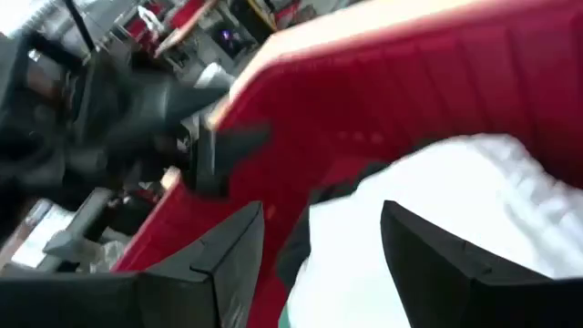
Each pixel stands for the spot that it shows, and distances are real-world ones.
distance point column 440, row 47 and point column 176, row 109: roughly 20.4cm
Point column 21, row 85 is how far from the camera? roughly 14.3cm
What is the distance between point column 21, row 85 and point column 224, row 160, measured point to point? roughly 12.1cm
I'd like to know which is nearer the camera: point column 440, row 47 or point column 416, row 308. point column 416, row 308
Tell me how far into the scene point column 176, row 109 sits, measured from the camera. roughly 15.9cm
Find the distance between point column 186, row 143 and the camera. roughly 24.3cm
